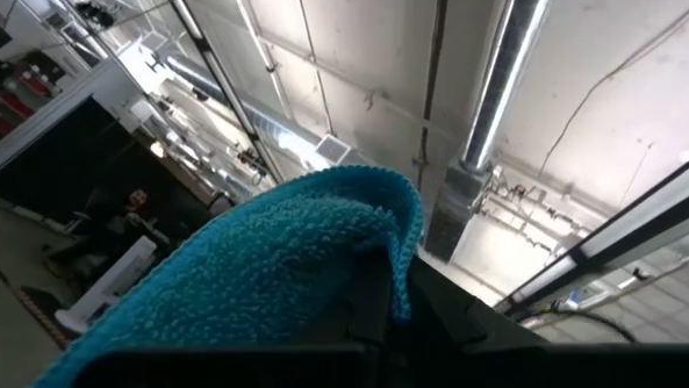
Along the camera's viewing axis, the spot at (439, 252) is 401.7 cm out.
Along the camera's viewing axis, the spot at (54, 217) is 406.0 cm out.
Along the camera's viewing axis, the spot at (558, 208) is 282.2 cm out.
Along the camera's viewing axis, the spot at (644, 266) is 270.4 cm out.
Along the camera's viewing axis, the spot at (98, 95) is 429.3 cm out.
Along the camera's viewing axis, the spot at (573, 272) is 190.7 cm out.
